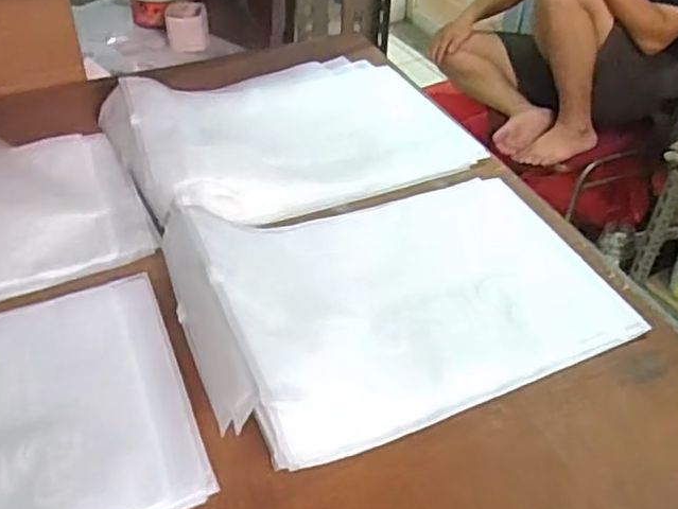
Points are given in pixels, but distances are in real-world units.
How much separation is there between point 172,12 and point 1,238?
0.55 metres

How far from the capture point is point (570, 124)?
206.2 cm

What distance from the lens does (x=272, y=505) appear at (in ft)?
1.25

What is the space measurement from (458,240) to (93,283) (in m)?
0.26

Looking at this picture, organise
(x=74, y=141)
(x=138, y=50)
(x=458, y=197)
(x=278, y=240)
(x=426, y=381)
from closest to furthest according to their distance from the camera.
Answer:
(x=426, y=381) < (x=278, y=240) < (x=458, y=197) < (x=74, y=141) < (x=138, y=50)

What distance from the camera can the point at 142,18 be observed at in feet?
3.50

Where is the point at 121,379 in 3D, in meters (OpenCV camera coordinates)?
(-0.129, 0.074, 0.439)

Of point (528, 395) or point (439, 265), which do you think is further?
point (439, 265)

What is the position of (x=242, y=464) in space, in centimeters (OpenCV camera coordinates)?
(-5.2, 11.3, 39.9)

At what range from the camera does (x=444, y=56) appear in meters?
2.37

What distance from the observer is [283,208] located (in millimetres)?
560

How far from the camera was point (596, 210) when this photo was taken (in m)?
2.47

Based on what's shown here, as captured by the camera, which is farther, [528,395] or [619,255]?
[619,255]

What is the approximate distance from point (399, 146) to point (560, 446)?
0.30 meters

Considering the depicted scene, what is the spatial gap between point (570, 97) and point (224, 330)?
182.6cm

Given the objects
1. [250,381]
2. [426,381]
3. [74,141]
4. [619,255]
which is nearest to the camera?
[250,381]

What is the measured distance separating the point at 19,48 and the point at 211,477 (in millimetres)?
473

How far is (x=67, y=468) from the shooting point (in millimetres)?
394

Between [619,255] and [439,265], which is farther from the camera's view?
[619,255]

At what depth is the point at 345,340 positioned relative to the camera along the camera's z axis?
44.5 centimetres

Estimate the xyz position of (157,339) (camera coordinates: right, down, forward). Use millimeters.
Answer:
(-112, 53, 459)

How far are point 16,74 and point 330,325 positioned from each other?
426 millimetres

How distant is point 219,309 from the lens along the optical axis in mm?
425
